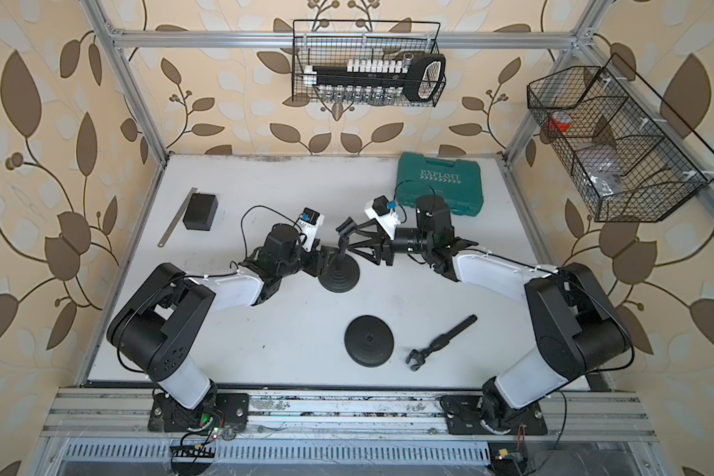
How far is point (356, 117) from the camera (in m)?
1.136
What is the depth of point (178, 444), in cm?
72.8
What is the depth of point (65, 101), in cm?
80.4
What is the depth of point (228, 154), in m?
1.258
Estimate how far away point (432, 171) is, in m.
1.120
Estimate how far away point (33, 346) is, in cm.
71.2
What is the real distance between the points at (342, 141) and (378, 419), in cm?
79.6
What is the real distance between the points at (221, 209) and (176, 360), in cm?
65.1
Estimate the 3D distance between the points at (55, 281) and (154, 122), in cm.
57.4
